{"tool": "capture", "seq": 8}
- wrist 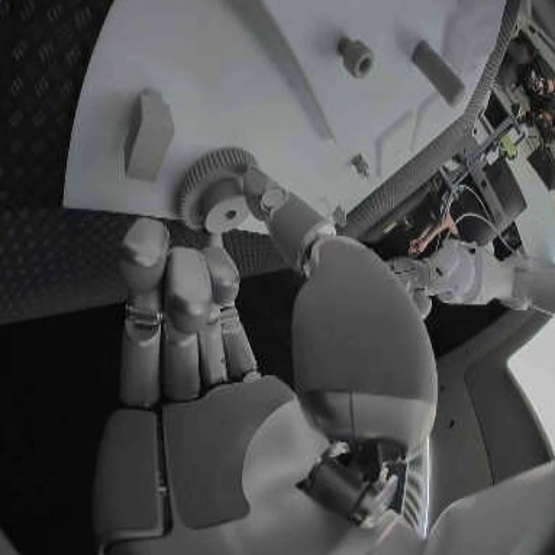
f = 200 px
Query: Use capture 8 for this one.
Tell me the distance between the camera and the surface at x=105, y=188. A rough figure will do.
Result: 76 millimeters.
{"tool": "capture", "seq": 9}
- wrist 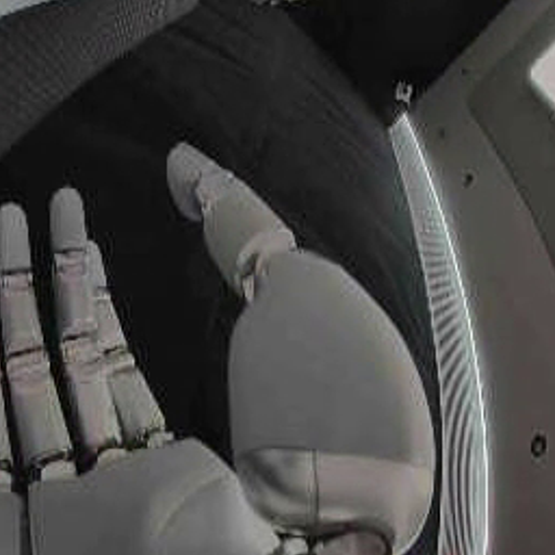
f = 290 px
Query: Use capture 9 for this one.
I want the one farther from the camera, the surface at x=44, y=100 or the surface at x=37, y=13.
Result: the surface at x=44, y=100
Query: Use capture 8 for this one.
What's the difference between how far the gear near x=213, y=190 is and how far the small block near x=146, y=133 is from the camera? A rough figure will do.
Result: by 61 millimeters
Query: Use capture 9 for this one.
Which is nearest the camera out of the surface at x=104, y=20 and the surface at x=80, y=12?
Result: Pretty sure it's the surface at x=80, y=12.
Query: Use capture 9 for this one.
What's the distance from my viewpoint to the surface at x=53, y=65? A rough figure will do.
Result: Approximately 196 millimeters.
